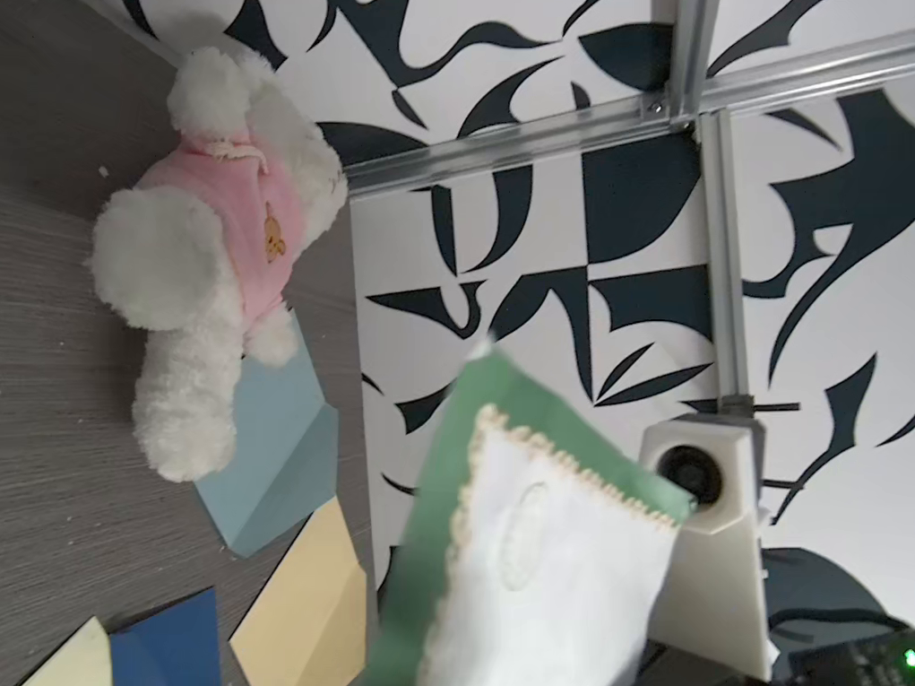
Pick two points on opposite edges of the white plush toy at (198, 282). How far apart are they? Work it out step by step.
Real size ≈ 25.3 cm
Opposite edges: (135, 399), (294, 107)
Apparent size = √((294 - 135)² + (399 - 107)²) = 332 px
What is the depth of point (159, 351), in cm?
38.8
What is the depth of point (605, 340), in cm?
73.7
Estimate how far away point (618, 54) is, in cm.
60.5
